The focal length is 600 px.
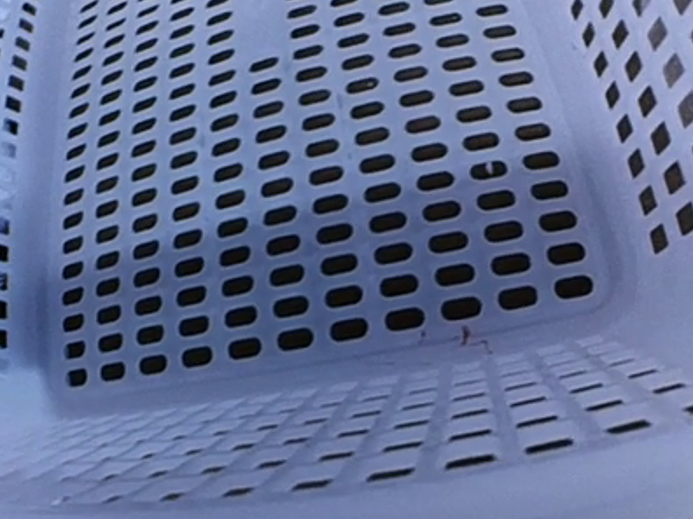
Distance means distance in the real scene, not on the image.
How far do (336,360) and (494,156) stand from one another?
74mm

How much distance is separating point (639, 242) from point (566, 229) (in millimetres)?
22

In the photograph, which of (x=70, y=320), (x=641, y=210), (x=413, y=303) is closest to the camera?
(x=641, y=210)

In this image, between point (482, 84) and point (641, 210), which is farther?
point (482, 84)

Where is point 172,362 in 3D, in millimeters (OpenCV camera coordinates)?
(-53, 31, 175)

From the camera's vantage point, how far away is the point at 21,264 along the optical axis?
7.56 inches

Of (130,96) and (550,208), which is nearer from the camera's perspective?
(550,208)

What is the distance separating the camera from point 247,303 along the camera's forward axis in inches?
6.86

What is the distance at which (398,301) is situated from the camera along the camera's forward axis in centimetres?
16.4

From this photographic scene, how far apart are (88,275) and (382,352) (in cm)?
10.5

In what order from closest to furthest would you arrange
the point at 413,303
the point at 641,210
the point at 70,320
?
the point at 641,210, the point at 413,303, the point at 70,320

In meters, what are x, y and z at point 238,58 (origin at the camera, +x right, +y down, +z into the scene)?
(-0.038, -0.071, 0.199)

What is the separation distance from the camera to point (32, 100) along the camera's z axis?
0.21 meters

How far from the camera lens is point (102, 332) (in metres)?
0.18

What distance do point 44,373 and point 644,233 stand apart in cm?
19.3

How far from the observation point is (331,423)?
11.0cm

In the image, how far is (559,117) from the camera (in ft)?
0.55

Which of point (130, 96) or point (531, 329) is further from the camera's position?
point (130, 96)

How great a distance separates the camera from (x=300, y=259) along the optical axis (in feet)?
0.57

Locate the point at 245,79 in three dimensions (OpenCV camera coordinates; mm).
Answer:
(-34, -62, 196)

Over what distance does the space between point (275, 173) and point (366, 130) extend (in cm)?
3.1

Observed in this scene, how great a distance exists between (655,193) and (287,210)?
10.5cm

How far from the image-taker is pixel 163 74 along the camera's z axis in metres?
0.21
